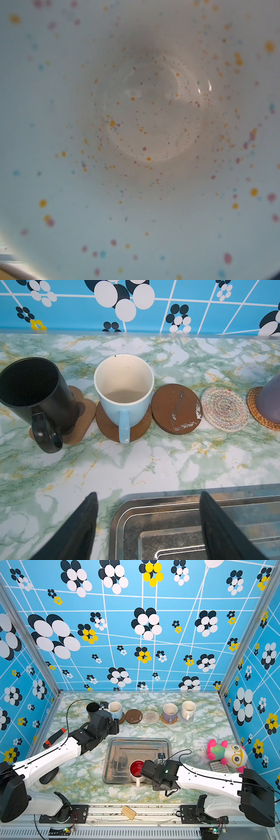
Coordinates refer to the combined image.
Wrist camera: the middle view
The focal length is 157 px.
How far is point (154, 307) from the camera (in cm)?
42.1
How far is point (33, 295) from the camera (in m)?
0.369
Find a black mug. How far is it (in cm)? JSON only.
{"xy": [30, 389], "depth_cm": 25.7}
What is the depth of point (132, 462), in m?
0.279
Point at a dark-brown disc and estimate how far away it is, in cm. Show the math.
Location: (177, 408)
Edge pixels: (172, 383), (180, 434)
Apparent size = √((180 − 172)² + (434 − 383)²) = 52 px
Real size ≈ 11.0 cm
Distance = focal length × real size ÷ apparent size = 157 × 11.0 ÷ 52 = 33.2 cm
